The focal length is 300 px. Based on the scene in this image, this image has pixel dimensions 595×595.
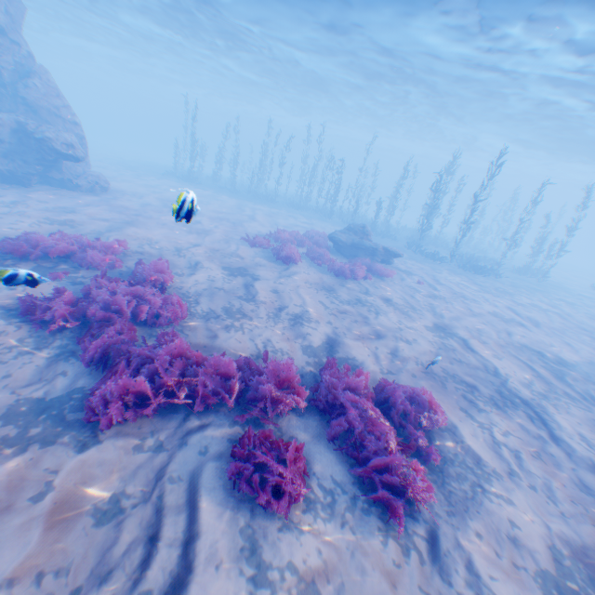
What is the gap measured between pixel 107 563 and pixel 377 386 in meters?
4.90

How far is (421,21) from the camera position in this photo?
16.4 metres

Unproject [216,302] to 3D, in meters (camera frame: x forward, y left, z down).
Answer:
(8.62, 2.36, 0.15)

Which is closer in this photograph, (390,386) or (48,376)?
(48,376)

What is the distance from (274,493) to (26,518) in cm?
276

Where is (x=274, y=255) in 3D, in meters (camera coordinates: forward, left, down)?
(13.93, 1.07, -1.98)

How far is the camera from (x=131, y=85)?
7212 cm

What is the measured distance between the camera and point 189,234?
14.2 m

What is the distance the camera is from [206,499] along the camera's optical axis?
12.4ft

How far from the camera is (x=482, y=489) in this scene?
4.86 meters

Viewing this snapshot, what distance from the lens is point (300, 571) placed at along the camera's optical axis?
332cm

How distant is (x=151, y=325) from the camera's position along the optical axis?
22.6 ft

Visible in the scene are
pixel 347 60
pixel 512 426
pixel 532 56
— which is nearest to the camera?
pixel 512 426

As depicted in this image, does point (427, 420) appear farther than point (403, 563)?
Yes

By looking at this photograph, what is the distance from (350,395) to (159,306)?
4.86m

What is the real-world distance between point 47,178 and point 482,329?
22614 mm

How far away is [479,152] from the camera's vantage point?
48.2 m

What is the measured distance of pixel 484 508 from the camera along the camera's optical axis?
456 cm

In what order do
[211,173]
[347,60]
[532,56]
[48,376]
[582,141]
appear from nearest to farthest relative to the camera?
[48,376] → [532,56] → [347,60] → [582,141] → [211,173]

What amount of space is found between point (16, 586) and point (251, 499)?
2.30 m

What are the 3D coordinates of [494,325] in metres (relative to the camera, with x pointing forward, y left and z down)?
(12.28, -8.12, 1.17)

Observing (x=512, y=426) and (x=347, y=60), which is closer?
(x=512, y=426)

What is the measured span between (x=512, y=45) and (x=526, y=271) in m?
17.4
